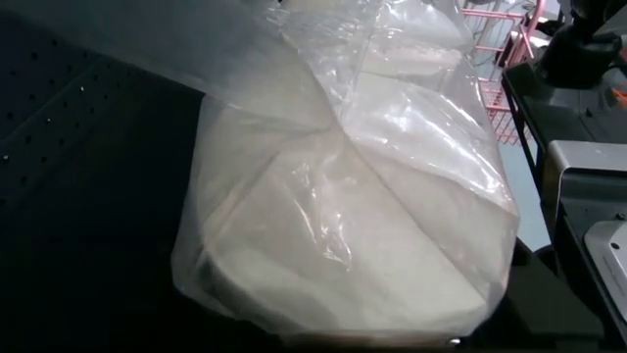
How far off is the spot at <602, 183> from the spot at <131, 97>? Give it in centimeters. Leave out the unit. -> 60.0
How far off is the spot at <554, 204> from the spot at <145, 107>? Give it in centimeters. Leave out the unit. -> 52.5
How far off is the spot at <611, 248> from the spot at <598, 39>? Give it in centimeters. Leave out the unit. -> 31.7
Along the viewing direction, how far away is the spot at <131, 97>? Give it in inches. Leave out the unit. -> 15.8
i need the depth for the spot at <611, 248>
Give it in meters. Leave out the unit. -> 0.344
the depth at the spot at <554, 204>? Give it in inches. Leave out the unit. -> 15.9
